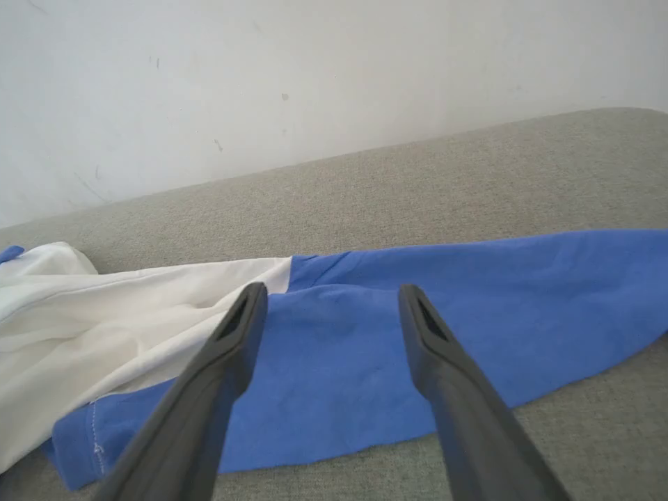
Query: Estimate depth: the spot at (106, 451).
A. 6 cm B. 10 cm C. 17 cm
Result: C
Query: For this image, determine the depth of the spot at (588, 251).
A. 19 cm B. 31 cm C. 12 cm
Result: A
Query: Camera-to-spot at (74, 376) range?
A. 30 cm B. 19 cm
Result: B
